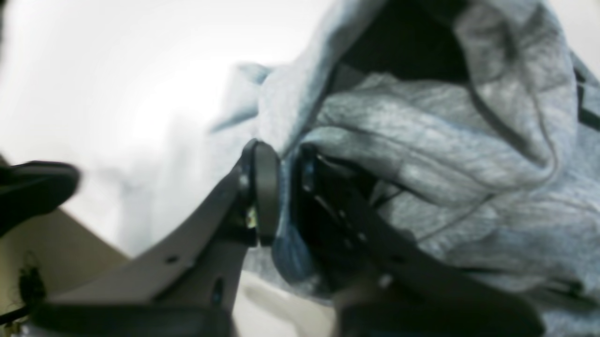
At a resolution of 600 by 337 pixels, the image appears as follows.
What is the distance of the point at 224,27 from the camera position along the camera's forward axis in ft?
0.663

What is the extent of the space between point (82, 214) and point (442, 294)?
15.76 inches

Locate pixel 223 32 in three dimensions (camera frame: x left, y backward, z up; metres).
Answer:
(0.061, -0.203, 0.109)

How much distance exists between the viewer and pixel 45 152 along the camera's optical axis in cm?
32.7

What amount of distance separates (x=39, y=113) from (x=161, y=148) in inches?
8.44

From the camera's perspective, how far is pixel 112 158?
277 millimetres

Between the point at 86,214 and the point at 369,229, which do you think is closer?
the point at 369,229

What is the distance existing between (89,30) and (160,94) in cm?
11.8

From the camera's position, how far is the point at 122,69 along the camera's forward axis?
25.1cm

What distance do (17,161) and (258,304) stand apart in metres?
0.414

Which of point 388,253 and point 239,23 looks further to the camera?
point 239,23

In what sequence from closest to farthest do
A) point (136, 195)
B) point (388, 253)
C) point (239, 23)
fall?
point (388, 253) < point (239, 23) < point (136, 195)

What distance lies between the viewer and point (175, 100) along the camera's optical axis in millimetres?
232

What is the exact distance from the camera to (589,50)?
12.4cm

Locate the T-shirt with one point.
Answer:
[421, 140]

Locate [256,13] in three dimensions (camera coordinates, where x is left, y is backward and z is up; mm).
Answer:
(33, -190, 115)

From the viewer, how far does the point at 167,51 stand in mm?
228

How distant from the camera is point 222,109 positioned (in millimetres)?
210
